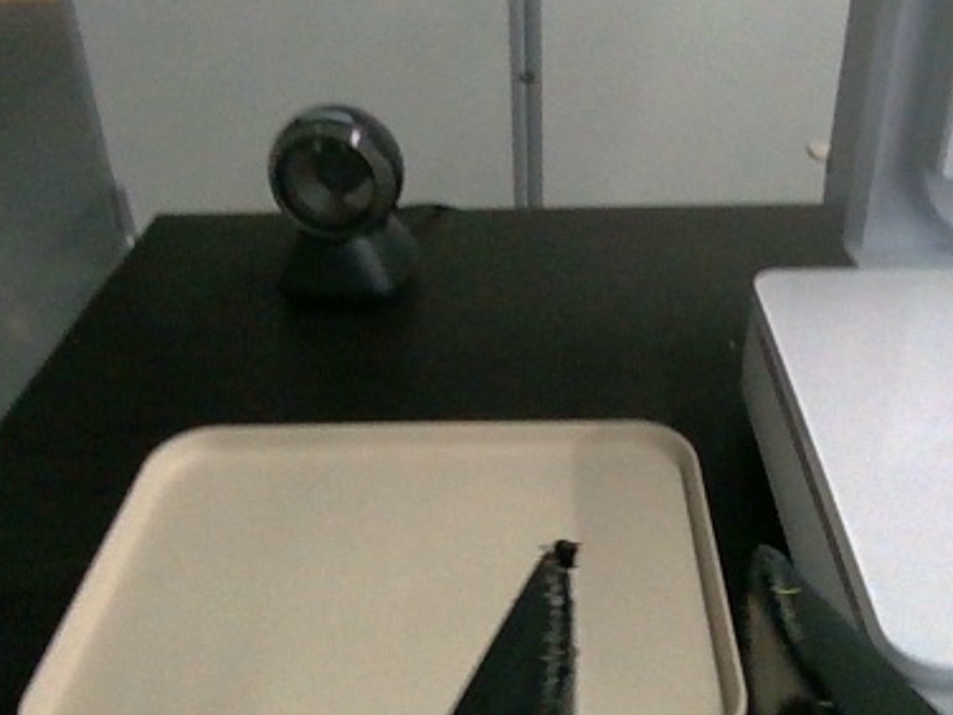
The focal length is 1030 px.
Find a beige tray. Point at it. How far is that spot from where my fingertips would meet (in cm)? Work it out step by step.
Where the fingertips would meet: at (652, 573), depth ≈ 10.0 cm
Beige tray: at (300, 586), depth ≈ 49.4 cm
Forward = object depth - fingertip depth = 49.4 - 10.0 = 39.4 cm
Right of the fingertips ≈ -13.6 cm
Down from the fingertips ≈ 9.6 cm
Distance = sqrt(forward^2 + right^2 + down^2) = sqrt(39.4^2 + (-13.6)^2 + 9.6^2) = 42.8 cm
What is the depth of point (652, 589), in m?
0.488
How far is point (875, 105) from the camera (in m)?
0.617
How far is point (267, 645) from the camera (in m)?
0.465
